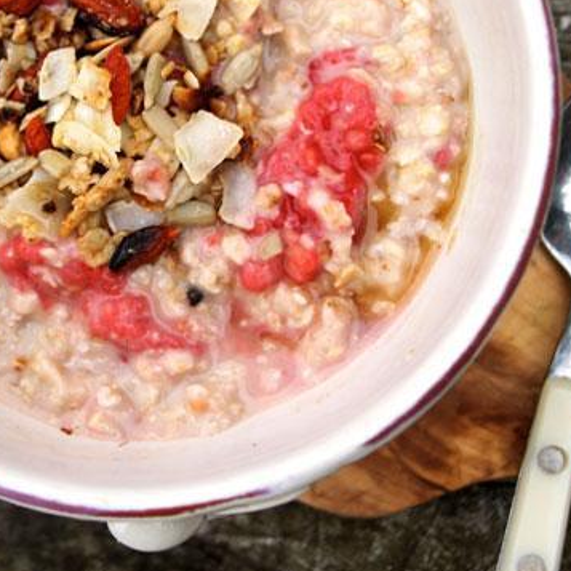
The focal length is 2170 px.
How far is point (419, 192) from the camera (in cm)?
40.6
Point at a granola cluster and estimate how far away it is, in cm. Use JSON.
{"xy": [115, 101], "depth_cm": 41.0}
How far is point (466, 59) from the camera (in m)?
0.411
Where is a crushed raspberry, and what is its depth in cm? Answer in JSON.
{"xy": [309, 160], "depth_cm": 40.3}
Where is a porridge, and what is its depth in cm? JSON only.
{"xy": [146, 119], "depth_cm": 41.1}
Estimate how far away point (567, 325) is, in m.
0.437
